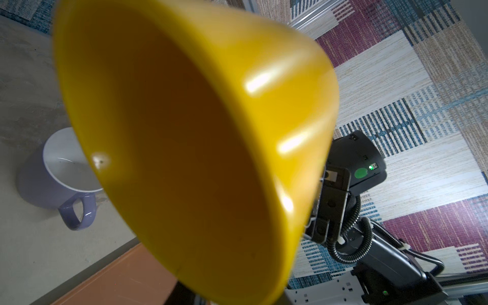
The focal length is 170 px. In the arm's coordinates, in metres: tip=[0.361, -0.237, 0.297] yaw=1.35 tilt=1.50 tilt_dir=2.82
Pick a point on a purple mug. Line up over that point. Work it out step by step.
Purple mug: pixel (60, 169)
Spot straight below the gripper: below the picture
Gap right in the picture ≈ -0.081 m
Gap up in the picture ≈ 0.158 m
Picture right, in the arm's axes = (cos(yaw), sin(yaw)) = (cos(1.35), sin(1.35)) = (0.219, 0.976)
Picture up, in the arm's axes = (-sin(yaw), cos(yaw)) = (-0.976, 0.219)
Move = gap right × picture right + gap up × picture up = -0.081 × (0.219, 0.976) + 0.158 × (-0.976, 0.219) = (-0.172, -0.044) m
Goal = tip + move = (0.361, -0.237) + (-0.172, -0.044) = (0.189, -0.281) m
Length of the move = √((-0.172)² + (-0.044)²) = 0.178 m
Lined up before the move (within 0.02 m)? 0.178 ≥ 0.02, so no
